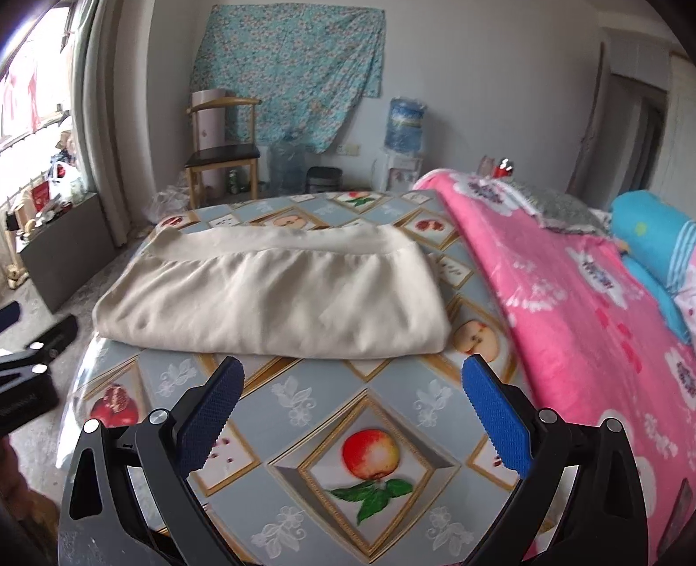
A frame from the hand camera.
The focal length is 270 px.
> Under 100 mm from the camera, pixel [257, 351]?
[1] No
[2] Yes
[1]
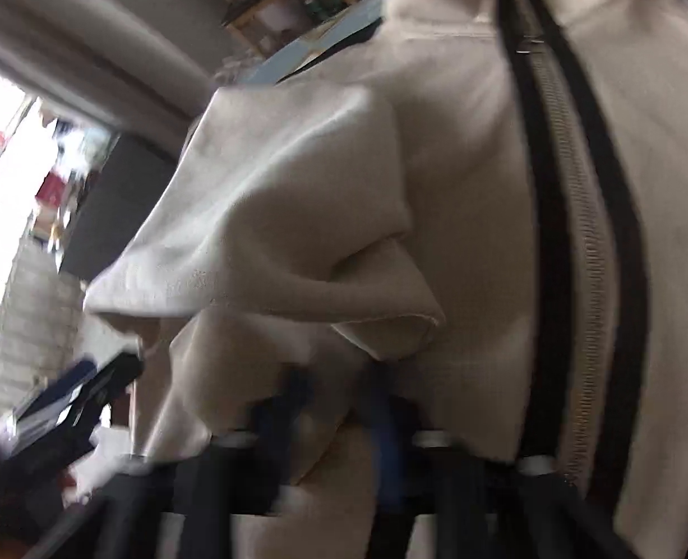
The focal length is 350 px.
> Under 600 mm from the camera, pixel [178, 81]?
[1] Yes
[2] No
[2]
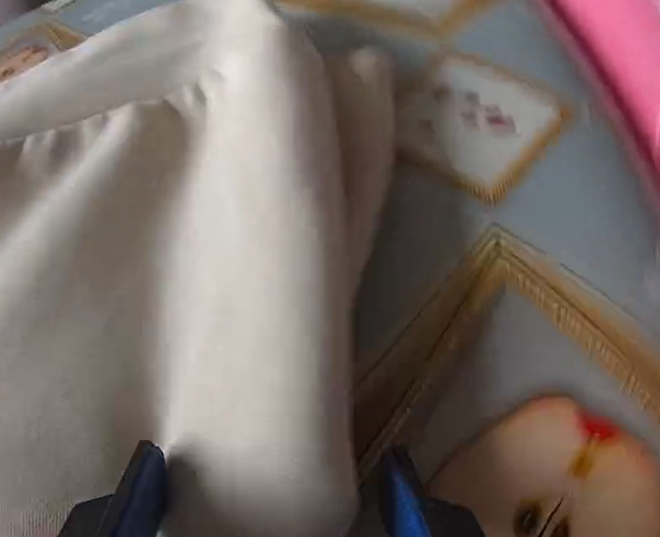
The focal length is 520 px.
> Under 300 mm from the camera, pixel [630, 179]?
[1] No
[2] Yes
[2]
